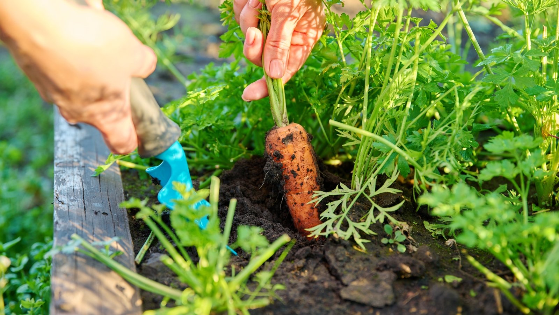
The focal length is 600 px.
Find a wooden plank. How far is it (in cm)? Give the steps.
Position in the image: (89, 223)
Edge pixels: (79, 124), (97, 314)
Apparent size = sqrt((97 - 79)^2 + (314 - 124)^2) = 191 px
Actual size: about 18.6 cm
Depth = focal length * actual size / apparent size = 600 * 18.6 / 191 = 58.4 cm
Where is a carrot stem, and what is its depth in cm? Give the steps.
Position in the image: (273, 82)
Edge pixels: (262, 4), (282, 126)
Apparent size = sqrt((282 - 262)^2 + (126 - 4)^2) = 124 px
Actual size: about 12.9 cm
Depth = focal length * actual size / apparent size = 600 * 12.9 / 124 = 62.4 cm
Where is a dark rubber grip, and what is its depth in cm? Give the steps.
Position in the image: (150, 121)
Edge pixels: (135, 78), (161, 152)
Apparent size = sqrt((161 - 135)^2 + (152 - 78)^2) = 78 px
Actual size: about 6.9 cm
Depth = focal length * actual size / apparent size = 600 * 6.9 / 78 = 53.1 cm
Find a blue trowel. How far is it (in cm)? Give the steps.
Position in the image: (160, 147)
Edge pixels: (133, 79), (232, 253)
Apparent size = sqrt((232 - 133)^2 + (253 - 79)^2) = 200 px
Actual size: about 17.8 cm
Depth = focal length * actual size / apparent size = 600 * 17.8 / 200 = 53.4 cm
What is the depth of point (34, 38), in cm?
43.5
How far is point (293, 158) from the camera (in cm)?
62.0
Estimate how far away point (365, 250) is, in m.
0.542
